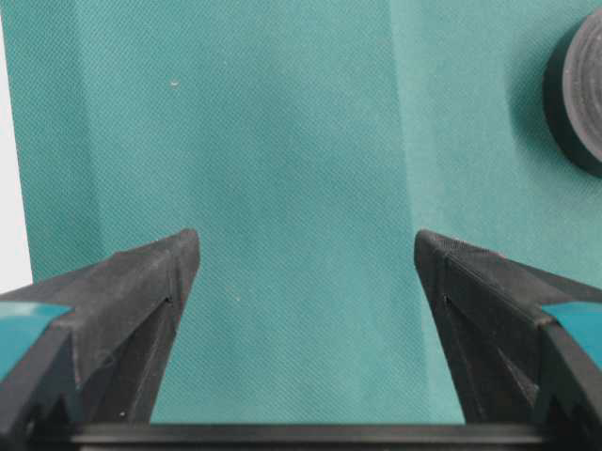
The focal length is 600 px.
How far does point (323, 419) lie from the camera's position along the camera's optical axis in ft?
0.758

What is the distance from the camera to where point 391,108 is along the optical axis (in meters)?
0.233

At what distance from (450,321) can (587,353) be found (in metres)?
0.052

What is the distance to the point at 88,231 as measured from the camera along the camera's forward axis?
0.750ft

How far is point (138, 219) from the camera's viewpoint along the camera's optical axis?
22.9 cm

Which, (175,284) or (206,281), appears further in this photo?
(206,281)

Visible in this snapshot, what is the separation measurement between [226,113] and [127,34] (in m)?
0.048

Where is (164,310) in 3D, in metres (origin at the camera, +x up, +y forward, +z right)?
(-0.022, 0.148, -0.031)

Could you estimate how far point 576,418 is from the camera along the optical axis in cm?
8.3

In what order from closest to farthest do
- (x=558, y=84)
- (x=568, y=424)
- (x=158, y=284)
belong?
1. (x=568, y=424)
2. (x=158, y=284)
3. (x=558, y=84)

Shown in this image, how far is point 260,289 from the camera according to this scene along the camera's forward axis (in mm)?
231

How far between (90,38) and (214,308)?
114 mm

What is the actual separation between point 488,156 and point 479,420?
0.135m

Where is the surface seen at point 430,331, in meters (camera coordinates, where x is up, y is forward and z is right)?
(-0.043, 0.232, 0.054)

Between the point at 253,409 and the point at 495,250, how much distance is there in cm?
11.2

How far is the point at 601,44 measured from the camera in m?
0.215

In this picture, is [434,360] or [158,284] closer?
[158,284]

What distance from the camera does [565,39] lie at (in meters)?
0.224

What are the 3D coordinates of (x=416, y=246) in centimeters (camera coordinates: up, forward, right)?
(-0.7, 16.1, 3.4)

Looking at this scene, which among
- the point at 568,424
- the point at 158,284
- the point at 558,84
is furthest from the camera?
the point at 558,84

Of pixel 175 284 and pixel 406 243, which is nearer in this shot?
pixel 175 284

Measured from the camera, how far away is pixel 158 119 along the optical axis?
230 mm

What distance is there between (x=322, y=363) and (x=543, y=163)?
11.6cm
